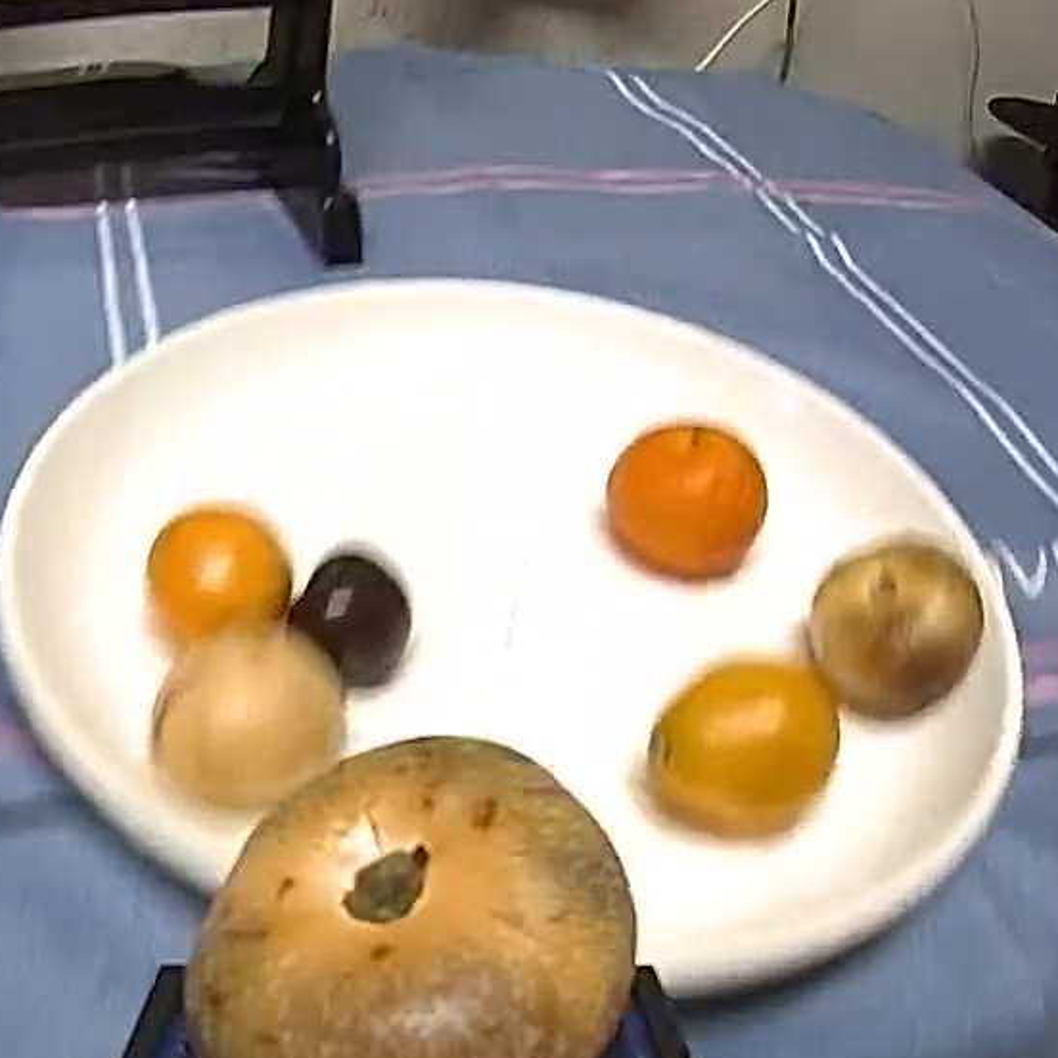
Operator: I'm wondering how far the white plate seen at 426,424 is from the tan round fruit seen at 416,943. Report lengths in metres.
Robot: The straight-line distance between the tan round fruit seen at 416,943 and the white plate seen at 426,424 is 0.271 metres.
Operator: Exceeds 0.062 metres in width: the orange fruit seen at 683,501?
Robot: no
